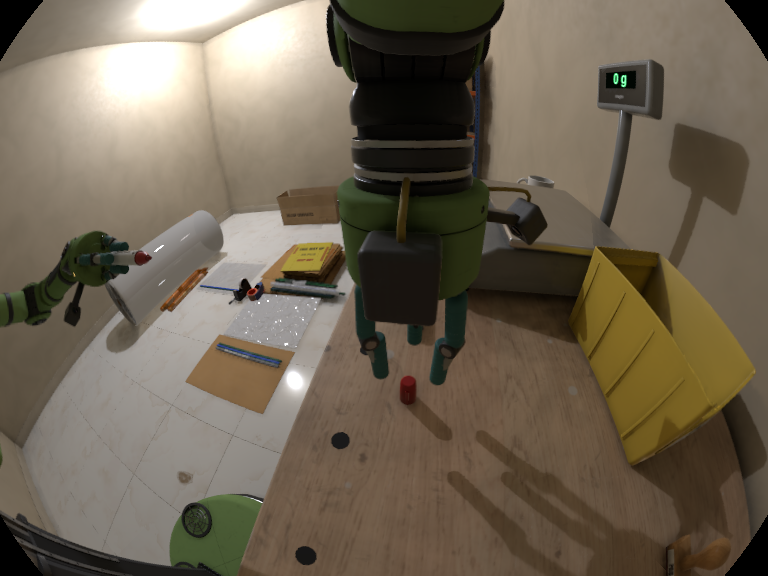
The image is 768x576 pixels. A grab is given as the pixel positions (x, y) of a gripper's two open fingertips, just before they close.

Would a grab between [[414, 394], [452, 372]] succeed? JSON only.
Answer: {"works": false, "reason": "finger_hits_object"}

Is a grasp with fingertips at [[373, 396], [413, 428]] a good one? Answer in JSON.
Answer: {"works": false, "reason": "misses"}

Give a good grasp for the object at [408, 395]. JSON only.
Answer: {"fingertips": [[389, 395], [426, 396]]}

